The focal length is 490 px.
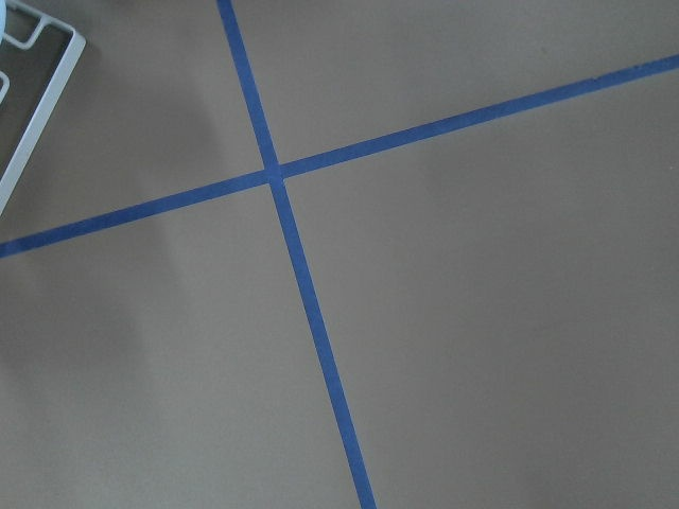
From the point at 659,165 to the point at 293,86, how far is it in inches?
10.55

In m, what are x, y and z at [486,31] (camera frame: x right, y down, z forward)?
(0.104, -0.161, 0.351)

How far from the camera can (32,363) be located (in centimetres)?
34.6

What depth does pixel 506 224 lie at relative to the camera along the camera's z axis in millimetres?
351

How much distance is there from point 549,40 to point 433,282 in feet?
0.628

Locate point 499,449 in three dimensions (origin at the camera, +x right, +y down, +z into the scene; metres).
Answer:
(0.113, 0.136, 0.350)

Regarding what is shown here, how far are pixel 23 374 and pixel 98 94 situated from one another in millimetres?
204

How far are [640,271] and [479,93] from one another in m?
0.172

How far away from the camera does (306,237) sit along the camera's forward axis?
1.146 ft

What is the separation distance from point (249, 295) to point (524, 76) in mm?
250

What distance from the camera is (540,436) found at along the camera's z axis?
351 millimetres

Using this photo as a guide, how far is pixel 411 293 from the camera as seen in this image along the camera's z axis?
0.350m

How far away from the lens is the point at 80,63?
348 millimetres

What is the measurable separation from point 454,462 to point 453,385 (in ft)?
0.180

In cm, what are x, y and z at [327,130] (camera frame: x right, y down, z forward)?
(-0.9, -8.9, 34.9)

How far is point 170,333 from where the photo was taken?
0.347m

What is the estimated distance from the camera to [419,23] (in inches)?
13.81

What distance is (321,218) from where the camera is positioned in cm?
35.0
